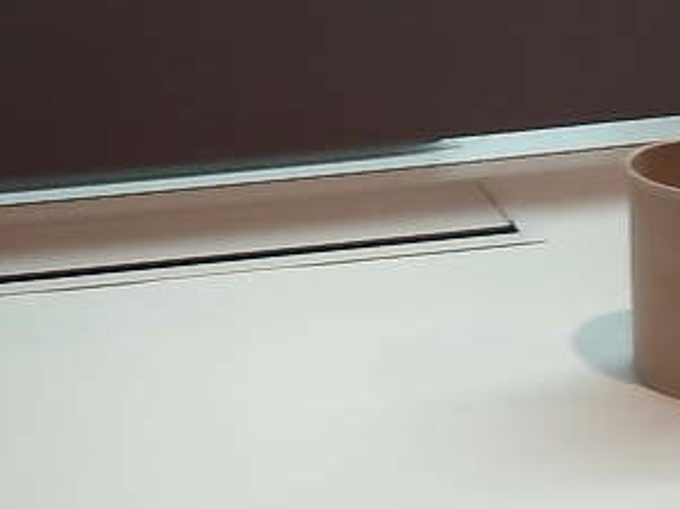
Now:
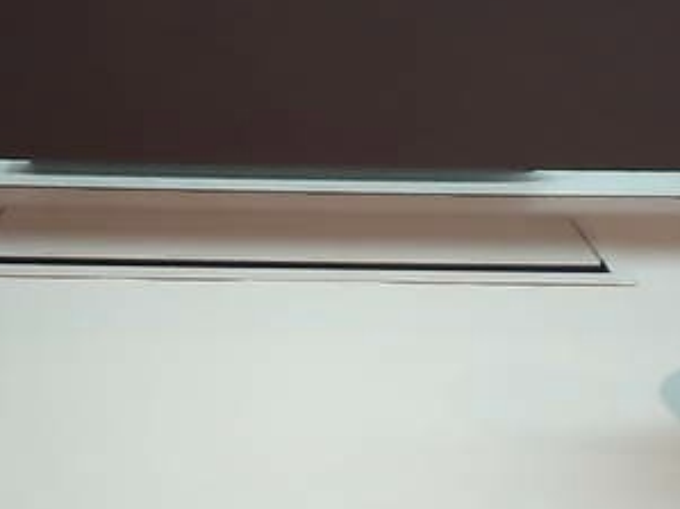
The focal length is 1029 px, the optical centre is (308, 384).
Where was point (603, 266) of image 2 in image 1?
[512, 227]
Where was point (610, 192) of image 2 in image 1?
[516, 151]
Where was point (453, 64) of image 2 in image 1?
[343, 42]
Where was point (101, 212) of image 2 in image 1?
[9, 229]
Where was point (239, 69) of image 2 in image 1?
[131, 70]
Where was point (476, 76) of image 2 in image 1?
[367, 51]
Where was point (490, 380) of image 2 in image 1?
[406, 352]
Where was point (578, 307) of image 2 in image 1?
[490, 270]
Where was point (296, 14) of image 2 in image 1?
[180, 9]
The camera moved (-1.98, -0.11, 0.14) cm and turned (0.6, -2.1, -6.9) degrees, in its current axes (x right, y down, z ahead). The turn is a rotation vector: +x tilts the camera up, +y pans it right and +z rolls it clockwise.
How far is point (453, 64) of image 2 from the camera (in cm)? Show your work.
In image 1: (343, 42)
Lens distortion: small
Corrected for the turn = (343, 42) rotated by (-0.6, 2.1, 6.9) degrees = (421, 62)
Parallax in x = 421 - 453 = -32 px
Pixels from centre = 421 - 308 = 113 px
Depth = (focal length × move right - pixels from centre × move ahead) / parallax = (1029 × (-1.98) - 113 × 0.14) / (-32) = (-2037.42 - 15.82) / (-32) = -2053.24 / (-32) = 64.2 cm
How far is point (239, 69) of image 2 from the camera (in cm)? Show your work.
In image 1: (131, 70)
Lens distortion: small
Corrected for the turn = (131, 70) rotated by (-0.6, 2.1, 6.9) degrees = (208, 67)
Parallax in x = 208 - 239 = -31 px
Pixels from centre = 208 - 308 = -100 px
Depth = (focal length × move right - pixels from centre × move ahead) / parallax = (1029 × (-1.98) - (-100) × 0.14) / (-31) = (-2037.42 - (-14)) / (-31) = -2023.42 / (-31) = 65.3 cm
